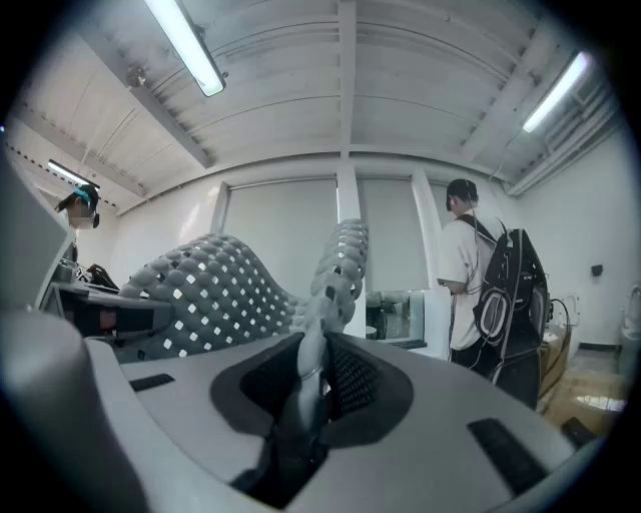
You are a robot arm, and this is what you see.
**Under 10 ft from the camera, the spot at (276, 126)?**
Yes

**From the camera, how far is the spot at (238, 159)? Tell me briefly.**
Relative to the camera, the spot at (238, 159) sits at a depth of 5.1 ft.

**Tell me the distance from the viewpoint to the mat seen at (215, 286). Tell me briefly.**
The mat seen at (215, 286) appears at a camera distance of 0.6 ft.

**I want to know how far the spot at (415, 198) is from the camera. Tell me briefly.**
Seen from the camera, the spot at (415, 198) lies at a depth of 5.5 ft.

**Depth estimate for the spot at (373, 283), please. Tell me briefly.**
Relative to the camera, the spot at (373, 283) sits at a depth of 5.0 ft.

